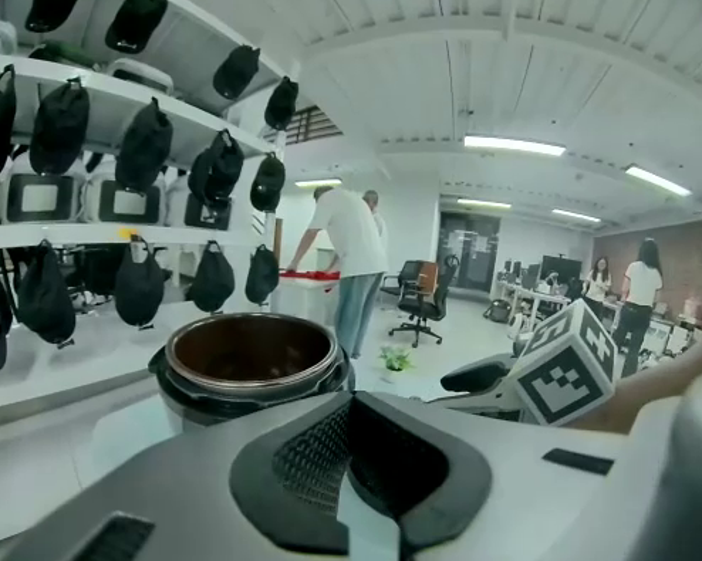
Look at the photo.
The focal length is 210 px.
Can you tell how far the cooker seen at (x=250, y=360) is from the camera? I'd estimate 33.6 centimetres.
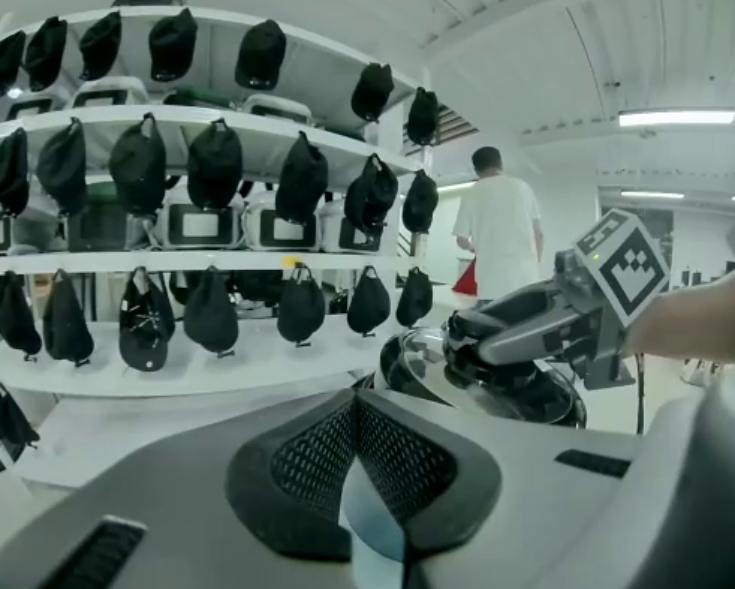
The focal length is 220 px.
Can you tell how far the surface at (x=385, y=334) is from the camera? I'd estimate 118.9 centimetres.
